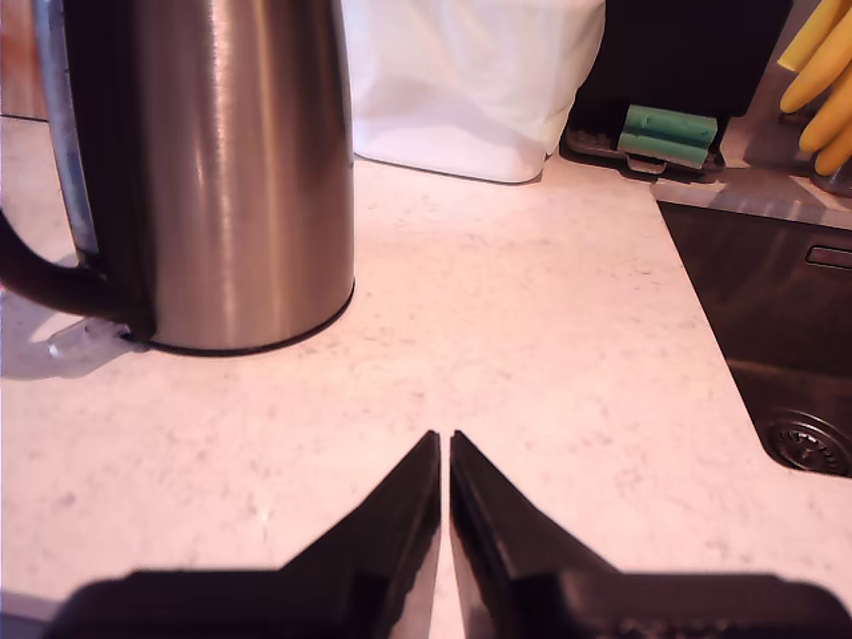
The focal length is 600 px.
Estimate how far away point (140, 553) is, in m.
0.240
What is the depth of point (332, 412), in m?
0.315
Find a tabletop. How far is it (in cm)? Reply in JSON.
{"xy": [533, 346], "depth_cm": 38.4}
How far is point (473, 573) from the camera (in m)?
0.096
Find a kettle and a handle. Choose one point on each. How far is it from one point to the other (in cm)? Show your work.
Kettle: at (213, 173), depth ~ 28.1 cm
Handle: at (40, 273), depth ~ 26.7 cm
Difference across the image ~ 8.5 cm
Depth difference = 28.1 - 26.7 = 1.4 cm
Total distance = sqrt(difference across the image**2 + depth difference**2) = sqrt(8.5**2 + 1.4**2) = 8.6 cm
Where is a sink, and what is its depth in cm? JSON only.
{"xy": [786, 333], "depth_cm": 74.9}
